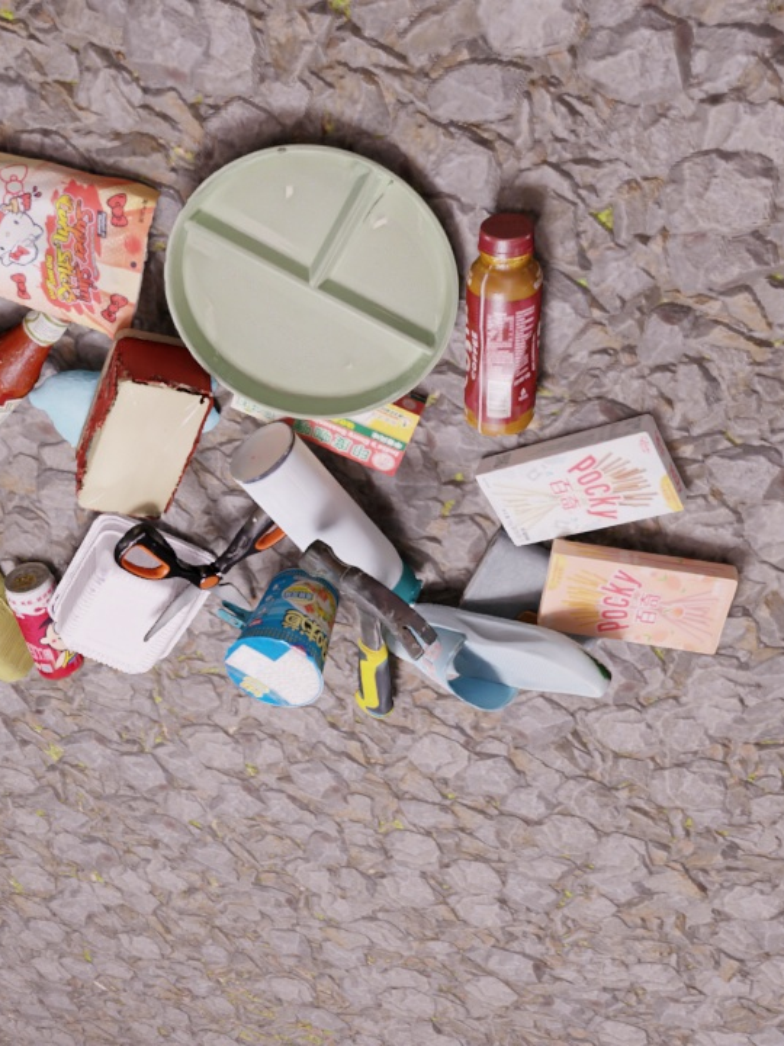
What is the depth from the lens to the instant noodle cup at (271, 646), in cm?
128.5
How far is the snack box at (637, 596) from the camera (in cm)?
115.6
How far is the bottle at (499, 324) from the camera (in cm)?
101.9
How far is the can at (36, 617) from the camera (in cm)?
143.3
